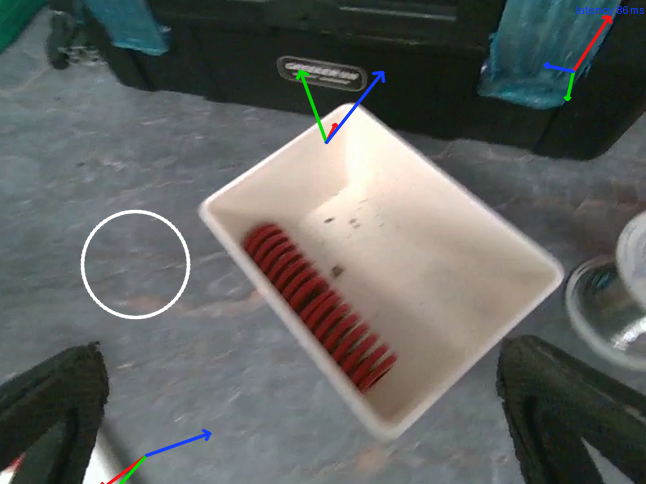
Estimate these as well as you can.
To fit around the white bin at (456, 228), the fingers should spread 141 mm.
